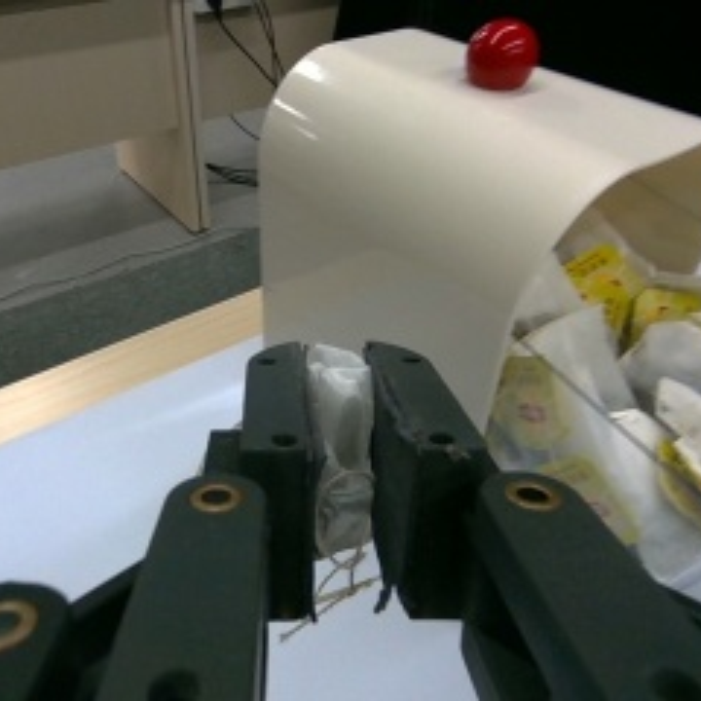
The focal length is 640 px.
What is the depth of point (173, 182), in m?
1.853
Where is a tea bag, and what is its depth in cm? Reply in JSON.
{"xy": [337, 439], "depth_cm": 10.1}
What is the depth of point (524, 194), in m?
0.196
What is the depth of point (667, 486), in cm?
19.4
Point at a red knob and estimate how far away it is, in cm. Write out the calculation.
Location: (503, 51)
Edge pixels: (468, 54), (538, 54)
Apparent size = 538 - 468 = 70 px
Actual size ≈ 2.6 cm
Distance = focal length × actual size / apparent size = 640 × 2.6 / 70 = 23.8 cm
